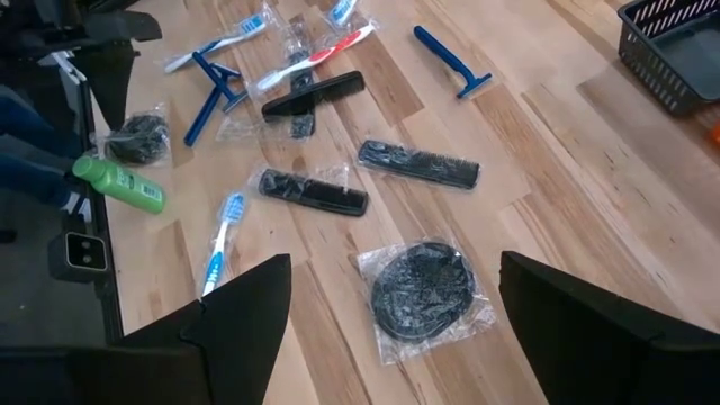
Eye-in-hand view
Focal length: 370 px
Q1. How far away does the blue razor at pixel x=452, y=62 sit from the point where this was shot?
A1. It's about 39.4 centimeters away.

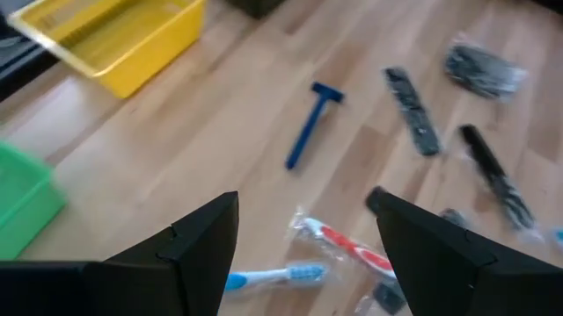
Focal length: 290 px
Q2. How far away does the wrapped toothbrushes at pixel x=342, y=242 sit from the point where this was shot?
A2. It's about 26.2 centimeters away.

